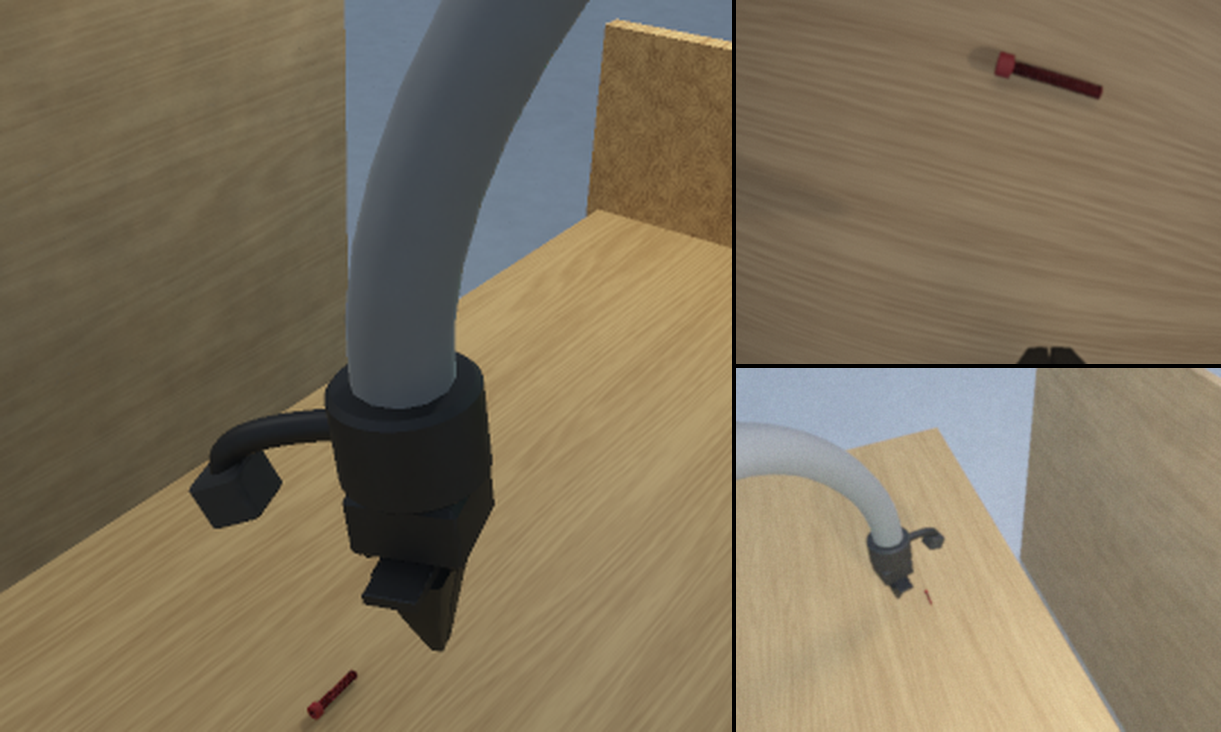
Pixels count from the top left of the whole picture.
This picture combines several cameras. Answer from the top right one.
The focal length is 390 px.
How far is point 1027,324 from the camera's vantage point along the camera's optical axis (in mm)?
178

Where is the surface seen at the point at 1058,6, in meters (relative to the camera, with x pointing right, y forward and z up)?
(0.023, 0.105, 0.052)

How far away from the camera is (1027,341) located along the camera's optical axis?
185 millimetres

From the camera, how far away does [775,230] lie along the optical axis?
158 millimetres

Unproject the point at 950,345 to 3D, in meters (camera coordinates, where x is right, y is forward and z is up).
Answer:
(-0.016, 0.190, -0.084)

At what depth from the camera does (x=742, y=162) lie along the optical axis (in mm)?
141

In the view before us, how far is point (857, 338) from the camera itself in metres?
0.193

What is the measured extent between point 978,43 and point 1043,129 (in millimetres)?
35

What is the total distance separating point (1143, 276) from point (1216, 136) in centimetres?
7.0

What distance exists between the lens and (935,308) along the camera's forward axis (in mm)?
175

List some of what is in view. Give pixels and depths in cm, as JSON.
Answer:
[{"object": "bolt", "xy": [1045, 76], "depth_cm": 11.1}]

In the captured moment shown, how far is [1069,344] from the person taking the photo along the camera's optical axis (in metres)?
0.185

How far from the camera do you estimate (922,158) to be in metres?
0.135
